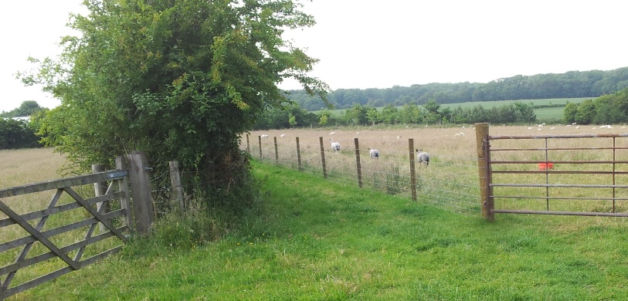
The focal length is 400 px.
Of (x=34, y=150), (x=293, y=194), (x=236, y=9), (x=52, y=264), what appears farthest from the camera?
(x=34, y=150)

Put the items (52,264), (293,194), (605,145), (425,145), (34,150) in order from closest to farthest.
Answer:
1. (52,264)
2. (293,194)
3. (605,145)
4. (425,145)
5. (34,150)

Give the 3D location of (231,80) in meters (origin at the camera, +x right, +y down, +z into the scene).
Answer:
(-1.38, -1.17, 6.68)

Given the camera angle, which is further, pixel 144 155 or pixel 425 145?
pixel 425 145

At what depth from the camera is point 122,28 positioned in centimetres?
677

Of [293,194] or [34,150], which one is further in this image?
[34,150]

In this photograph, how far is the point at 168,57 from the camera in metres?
7.11

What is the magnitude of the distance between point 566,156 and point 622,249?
9.06 metres

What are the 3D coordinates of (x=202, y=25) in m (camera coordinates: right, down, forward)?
(-2.02, -2.28, 7.27)

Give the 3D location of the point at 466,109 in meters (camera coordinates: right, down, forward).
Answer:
(27.47, -7.46, 72.25)

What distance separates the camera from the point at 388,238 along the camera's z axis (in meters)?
6.18

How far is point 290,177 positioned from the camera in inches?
538

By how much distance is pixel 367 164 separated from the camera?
38.6ft

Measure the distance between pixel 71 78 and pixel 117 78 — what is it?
1.53 meters

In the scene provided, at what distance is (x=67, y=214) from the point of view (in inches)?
340

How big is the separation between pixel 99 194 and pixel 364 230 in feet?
14.7

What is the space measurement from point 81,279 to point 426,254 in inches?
180

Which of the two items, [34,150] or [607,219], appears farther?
[34,150]

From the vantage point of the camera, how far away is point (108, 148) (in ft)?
26.7

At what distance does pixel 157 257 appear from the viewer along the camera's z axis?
5.75m

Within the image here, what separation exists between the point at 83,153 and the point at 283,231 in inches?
190

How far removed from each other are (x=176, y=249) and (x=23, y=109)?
273 ft

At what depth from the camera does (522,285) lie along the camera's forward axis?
4.18m
